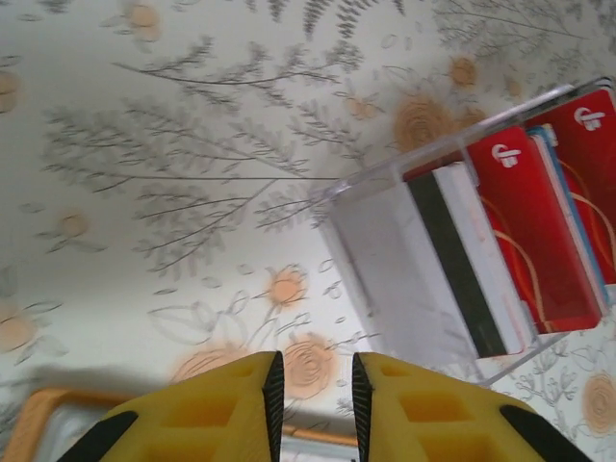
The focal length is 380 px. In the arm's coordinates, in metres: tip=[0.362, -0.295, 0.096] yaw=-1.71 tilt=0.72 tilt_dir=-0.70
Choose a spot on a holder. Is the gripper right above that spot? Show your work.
Holder: at (38, 413)
Spot straight below the gripper: (242, 333)
Offset right in the picture ~ -0.073 m
Offset up in the picture ~ -0.022 m
Picture right, in the arm's axes = (cos(yaw), sin(yaw)) = (cos(-1.71), sin(-1.71)) = (-0.139, -0.990)
Picture up, in the arm's axes = (-sin(yaw), cos(yaw)) = (0.990, -0.139)
Move = offset right * picture right + offset up * picture up = -0.073 * (-0.139, -0.990) + (-0.022) * (0.990, -0.139) = (-0.012, 0.075) m
New position = tip + move = (0.362, -0.295) + (-0.012, 0.075) = (0.350, -0.220) m
Distance to move = sqrt((-0.012)**2 + 0.075**2) = 0.076 m
Lined up (within 0.02 m)? 0.076 >= 0.02, so no
